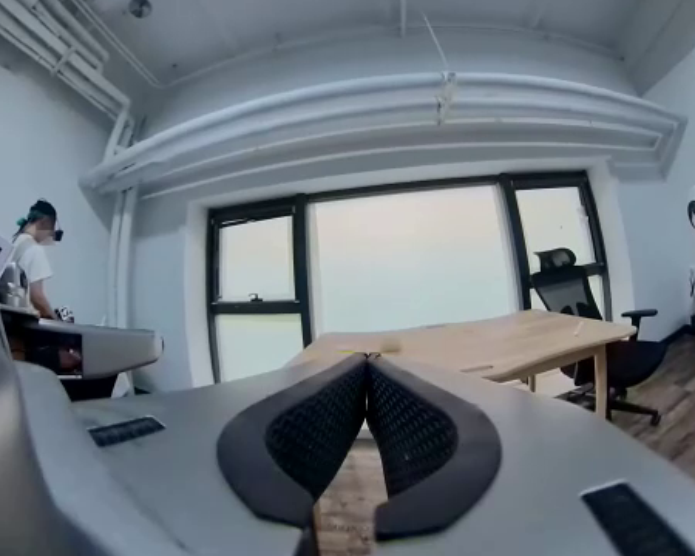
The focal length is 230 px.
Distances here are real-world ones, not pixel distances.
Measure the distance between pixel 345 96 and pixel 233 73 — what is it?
4.820 ft

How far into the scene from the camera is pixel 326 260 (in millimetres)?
1816

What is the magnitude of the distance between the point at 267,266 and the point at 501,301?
1.862 m

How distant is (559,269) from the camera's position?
1.201m

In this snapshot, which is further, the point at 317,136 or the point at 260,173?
the point at 260,173

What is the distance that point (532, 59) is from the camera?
1.080 metres

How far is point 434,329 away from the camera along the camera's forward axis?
48.42 inches

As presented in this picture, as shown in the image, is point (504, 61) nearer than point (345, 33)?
Yes

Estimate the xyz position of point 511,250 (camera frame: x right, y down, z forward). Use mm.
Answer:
(1251, -168, 1525)

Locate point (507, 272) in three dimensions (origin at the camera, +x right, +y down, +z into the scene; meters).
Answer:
(1.227, -0.003, 1.573)

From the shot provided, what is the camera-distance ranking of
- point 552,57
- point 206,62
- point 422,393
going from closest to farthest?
point 422,393
point 552,57
point 206,62

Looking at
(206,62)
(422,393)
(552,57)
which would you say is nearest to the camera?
(422,393)

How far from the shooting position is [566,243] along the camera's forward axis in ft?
4.718

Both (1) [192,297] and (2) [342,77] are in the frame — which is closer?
(2) [342,77]

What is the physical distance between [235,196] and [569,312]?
2476 mm

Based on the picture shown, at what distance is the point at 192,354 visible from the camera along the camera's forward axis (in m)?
1.656

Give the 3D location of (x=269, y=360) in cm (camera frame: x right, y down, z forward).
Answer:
(-62.5, 67.1, 185.2)

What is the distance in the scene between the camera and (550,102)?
2.879 feet

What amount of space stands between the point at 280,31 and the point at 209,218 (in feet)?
5.873

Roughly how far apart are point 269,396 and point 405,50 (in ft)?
7.278

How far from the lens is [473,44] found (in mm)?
1167

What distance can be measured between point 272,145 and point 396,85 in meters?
0.926

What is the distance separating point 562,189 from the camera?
1.433 metres
